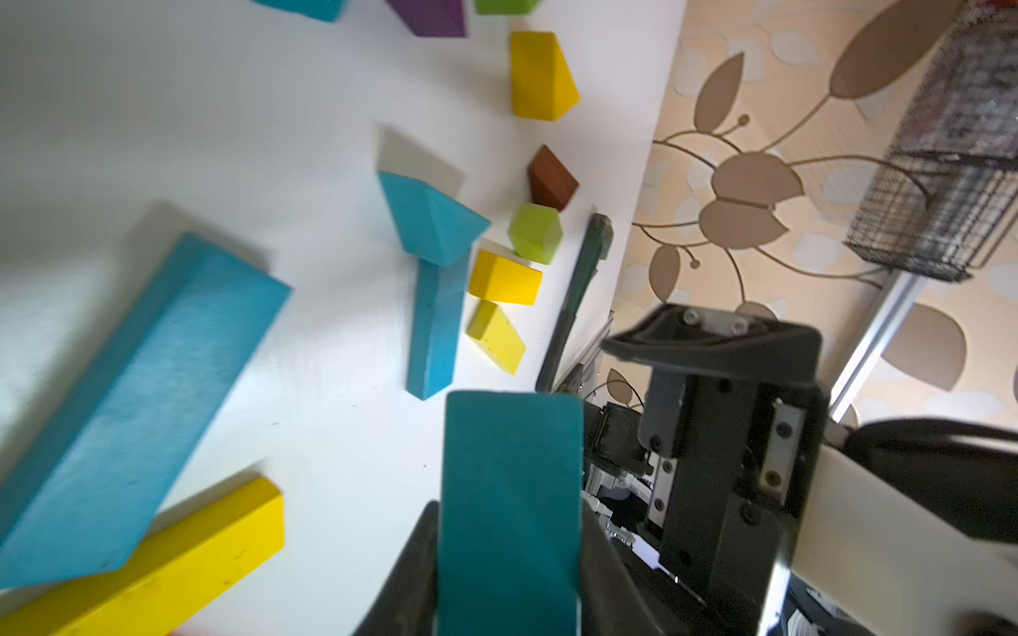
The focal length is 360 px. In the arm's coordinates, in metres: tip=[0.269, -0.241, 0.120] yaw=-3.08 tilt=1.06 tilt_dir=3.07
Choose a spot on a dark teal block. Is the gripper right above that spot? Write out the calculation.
Dark teal block: at (203, 281)
Going straight down, the gripper lands at: (269, 374)
Offset right in the picture: about -0.010 m
Offset up in the picture: about 0.048 m
Picture right, in the arm's axes = (cos(yaw), sin(yaw)) = (cos(-3.08), sin(-3.08)) = (-0.998, -0.062)
Picture up, in the arm's axes = (-sin(yaw), cos(yaw)) = (0.062, -0.998)
Move = offset right * picture right + offset up * picture up = -0.010 * (-0.998, -0.062) + 0.048 * (0.062, -0.998) = (0.013, -0.047) m
Goal = tip + move = (0.269, -0.241) + (0.013, -0.047) = (0.282, -0.288) m
Distance to move = sqrt(0.013^2 + (-0.047)^2) = 0.049 m
Lined up (within 0.02 m)? 0.049 >= 0.02, so no
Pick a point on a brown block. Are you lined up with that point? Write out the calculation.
Brown block: at (553, 184)
Going straight down, the gripper lands at: (269, 374)
Offset right in the picture: about 0.217 m
Offset up in the picture: about 0.023 m
Picture right, in the arm's axes = (cos(yaw), sin(yaw)) = (cos(-3.08), sin(-3.08)) = (-0.998, -0.062)
Picture up, in the arm's axes = (-sin(yaw), cos(yaw)) = (0.062, -0.998)
Move = offset right * picture right + offset up * picture up = 0.217 * (-0.998, -0.062) + 0.023 * (0.062, -0.998) = (-0.215, -0.036) m
Goal = tip + move = (0.269, -0.241) + (-0.215, -0.036) = (0.054, -0.277) m
Distance to move = sqrt((-0.215)^2 + (-0.036)^2) = 0.218 m
Lined up (within 0.02 m)? 0.218 >= 0.02, so no
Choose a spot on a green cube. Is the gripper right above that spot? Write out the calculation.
Green cube: at (535, 230)
Going straight down, the gripper lands at: (269, 374)
Offset right in the picture: about 0.184 m
Offset up in the picture: about -0.001 m
Picture right, in the arm's axes = (cos(yaw), sin(yaw)) = (cos(-3.08), sin(-3.08)) = (-0.998, -0.062)
Picture up, in the arm's axes = (-sin(yaw), cos(yaw)) = (0.062, -0.998)
Move = offset right * picture right + offset up * picture up = 0.184 * (-0.998, -0.062) + (-0.001) * (0.062, -0.998) = (-0.184, -0.010) m
Goal = tip + move = (0.269, -0.241) + (-0.184, -0.010) = (0.085, -0.251) m
Distance to move = sqrt((-0.184)^2 + (-0.010)^2) = 0.184 m
Lined up (within 0.02 m)? 0.184 >= 0.02, so no
